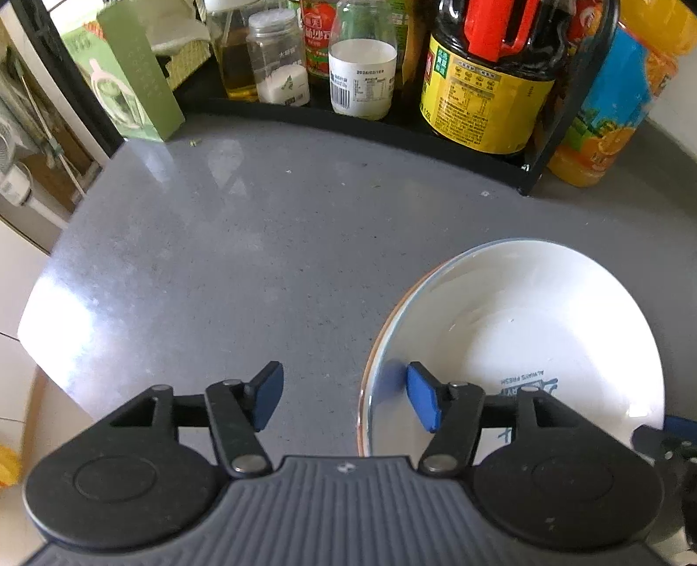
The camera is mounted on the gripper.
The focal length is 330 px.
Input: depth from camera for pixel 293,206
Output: 240 millimeters
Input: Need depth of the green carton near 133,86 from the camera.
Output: 205 millimeters
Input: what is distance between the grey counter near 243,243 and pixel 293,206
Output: 46 millimeters
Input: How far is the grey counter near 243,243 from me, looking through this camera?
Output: 229 millimeters
